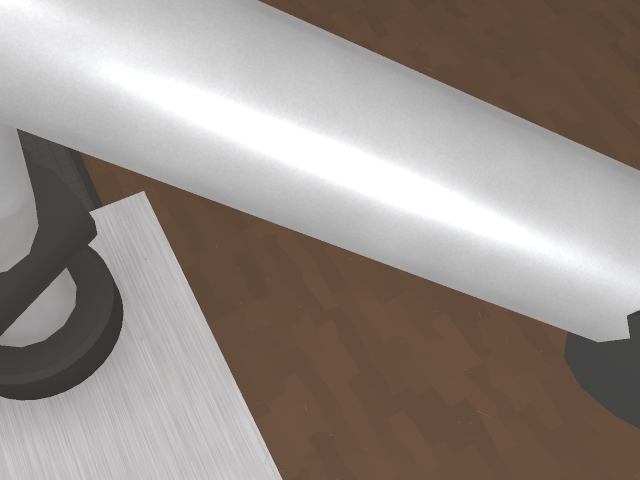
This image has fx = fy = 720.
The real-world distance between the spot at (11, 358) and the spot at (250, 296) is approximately 36.3 inches.
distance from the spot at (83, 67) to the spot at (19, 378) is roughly 11.4 inches
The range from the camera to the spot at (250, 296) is 53.0 inches.
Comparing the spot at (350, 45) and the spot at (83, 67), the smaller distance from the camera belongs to the spot at (83, 67).
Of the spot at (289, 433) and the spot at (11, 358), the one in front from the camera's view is the spot at (11, 358).
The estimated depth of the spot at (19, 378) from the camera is 16.5 inches.
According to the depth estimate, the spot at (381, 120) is 8.0 inches from the camera.
